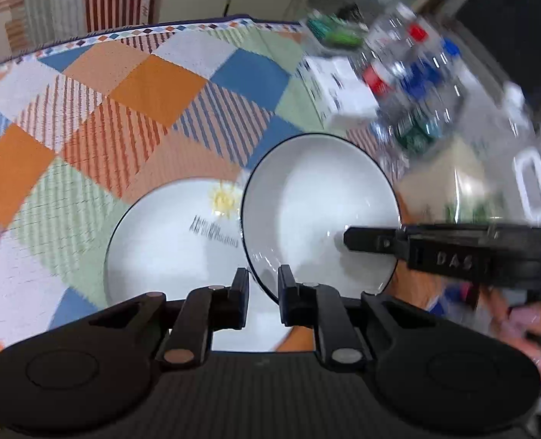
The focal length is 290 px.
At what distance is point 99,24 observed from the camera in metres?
0.86

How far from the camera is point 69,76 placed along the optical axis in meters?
0.35

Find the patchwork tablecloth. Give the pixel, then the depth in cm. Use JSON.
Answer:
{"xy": [111, 131], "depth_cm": 34.3}

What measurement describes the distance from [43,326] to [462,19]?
120.9 centimetres

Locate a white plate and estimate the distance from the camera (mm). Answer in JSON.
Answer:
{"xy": [168, 249], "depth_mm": 293}

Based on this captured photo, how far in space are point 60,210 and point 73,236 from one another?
0.04 meters

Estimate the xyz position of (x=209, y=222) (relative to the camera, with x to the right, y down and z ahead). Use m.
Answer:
(-0.068, 0.004, 0.318)

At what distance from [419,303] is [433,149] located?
0.797ft

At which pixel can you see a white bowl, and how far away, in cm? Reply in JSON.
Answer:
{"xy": [318, 215], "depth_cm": 20.2}

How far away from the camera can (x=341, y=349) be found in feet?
0.21

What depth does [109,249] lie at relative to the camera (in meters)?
0.24

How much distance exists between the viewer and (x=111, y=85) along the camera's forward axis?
36.7 cm

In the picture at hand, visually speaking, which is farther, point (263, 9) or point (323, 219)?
point (263, 9)

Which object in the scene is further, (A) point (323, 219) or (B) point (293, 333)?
(B) point (293, 333)

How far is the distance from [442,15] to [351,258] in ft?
3.17

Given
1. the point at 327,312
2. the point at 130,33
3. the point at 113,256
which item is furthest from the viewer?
the point at 130,33

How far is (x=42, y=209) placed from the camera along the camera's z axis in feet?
0.90

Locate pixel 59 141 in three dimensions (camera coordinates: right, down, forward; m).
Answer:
(-0.296, -0.107, 0.310)

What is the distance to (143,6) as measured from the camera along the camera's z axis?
891 mm

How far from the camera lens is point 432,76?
339 millimetres
